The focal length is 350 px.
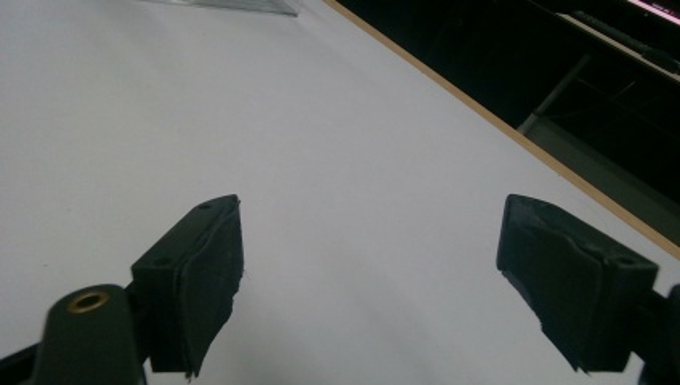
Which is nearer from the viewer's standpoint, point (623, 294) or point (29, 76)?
point (623, 294)

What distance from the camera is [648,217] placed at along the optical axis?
1375 mm

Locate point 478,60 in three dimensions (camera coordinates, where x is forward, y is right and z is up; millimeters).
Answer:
(1582, 635, 602)

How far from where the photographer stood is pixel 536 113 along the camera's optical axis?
4.916 feet

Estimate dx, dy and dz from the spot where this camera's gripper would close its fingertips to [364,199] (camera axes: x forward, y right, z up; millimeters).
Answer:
(113, 8, 2)

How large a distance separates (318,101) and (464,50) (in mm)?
1505

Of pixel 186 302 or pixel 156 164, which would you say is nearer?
pixel 186 302

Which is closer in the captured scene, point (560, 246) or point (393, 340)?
point (560, 246)

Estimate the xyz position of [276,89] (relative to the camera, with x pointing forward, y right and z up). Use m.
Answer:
(0.281, -0.051, 0.083)

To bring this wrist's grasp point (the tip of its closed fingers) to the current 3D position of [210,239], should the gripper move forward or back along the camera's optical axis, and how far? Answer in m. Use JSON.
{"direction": "back", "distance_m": 0.038}

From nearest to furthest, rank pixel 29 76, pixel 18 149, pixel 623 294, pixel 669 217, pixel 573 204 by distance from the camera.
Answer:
pixel 623 294 < pixel 18 149 < pixel 29 76 < pixel 573 204 < pixel 669 217

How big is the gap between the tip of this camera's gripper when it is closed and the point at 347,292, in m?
0.073

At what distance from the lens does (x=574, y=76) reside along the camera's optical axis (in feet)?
4.503

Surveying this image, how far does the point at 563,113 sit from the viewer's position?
1519 mm

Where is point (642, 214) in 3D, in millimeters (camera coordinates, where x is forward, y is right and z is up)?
(1387, 1215, -88)

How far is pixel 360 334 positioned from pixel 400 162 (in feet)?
0.487

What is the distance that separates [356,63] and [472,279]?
0.877 feet

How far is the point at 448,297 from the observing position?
194 mm

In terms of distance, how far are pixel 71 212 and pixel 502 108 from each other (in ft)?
5.754

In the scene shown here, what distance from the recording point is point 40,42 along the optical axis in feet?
0.708

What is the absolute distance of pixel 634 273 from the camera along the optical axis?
6.2 cm

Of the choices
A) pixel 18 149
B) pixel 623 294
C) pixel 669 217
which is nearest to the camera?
pixel 623 294

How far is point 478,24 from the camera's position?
147.7cm

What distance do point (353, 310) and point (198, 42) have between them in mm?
250

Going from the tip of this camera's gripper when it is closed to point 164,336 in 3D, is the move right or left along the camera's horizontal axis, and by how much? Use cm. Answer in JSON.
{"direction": "left", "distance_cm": 4.1}

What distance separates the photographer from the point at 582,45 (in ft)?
2.959

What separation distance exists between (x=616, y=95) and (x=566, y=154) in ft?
0.936
